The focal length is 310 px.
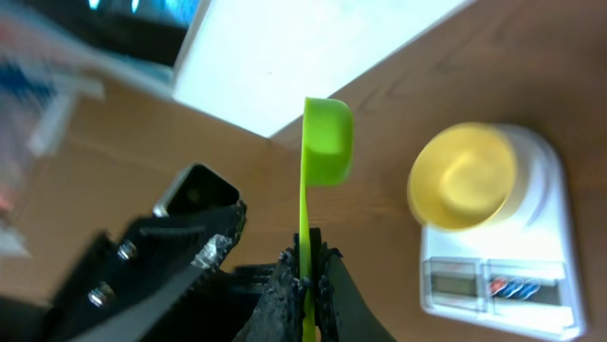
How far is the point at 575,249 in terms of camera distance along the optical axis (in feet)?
0.94

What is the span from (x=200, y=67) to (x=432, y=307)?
2.510 ft

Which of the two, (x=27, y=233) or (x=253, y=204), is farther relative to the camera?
(x=253, y=204)

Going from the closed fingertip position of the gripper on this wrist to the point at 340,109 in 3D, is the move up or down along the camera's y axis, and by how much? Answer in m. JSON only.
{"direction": "up", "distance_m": 0.061}

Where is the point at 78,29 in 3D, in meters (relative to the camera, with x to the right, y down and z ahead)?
(-0.617, -0.387, 0.845)

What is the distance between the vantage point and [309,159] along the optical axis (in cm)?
13.0

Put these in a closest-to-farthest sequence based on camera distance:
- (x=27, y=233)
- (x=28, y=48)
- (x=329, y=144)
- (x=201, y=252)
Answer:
(x=201, y=252), (x=329, y=144), (x=27, y=233), (x=28, y=48)

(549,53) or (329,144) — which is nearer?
(329,144)

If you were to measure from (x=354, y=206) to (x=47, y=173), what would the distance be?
79.3 centimetres

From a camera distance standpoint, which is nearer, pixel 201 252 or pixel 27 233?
pixel 201 252

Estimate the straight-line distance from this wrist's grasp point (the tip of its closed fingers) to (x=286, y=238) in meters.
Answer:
0.69

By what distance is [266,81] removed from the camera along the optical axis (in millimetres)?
814

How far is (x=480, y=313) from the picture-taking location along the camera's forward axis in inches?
12.82

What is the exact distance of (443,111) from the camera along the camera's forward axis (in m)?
0.48

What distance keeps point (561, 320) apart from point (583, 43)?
0.30m

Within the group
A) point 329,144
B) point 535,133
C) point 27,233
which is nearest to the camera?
point 329,144

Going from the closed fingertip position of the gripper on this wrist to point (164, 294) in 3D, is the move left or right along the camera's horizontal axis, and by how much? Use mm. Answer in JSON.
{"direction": "left", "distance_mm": 47}

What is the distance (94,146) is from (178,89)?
0.947 ft

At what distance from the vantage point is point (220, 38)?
2.319 ft

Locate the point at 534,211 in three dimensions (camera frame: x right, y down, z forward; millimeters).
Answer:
(229, 41, 299)

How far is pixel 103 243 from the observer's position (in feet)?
0.50

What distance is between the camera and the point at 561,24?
1.212 ft

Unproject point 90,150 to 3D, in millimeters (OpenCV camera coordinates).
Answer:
(-589, -53, 856)

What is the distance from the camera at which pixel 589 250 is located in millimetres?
280

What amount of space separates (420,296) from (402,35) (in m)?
0.47

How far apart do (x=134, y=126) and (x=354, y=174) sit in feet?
2.29

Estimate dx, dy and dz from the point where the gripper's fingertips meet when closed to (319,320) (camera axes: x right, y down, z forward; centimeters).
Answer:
(0.4, -0.3, -3.0)
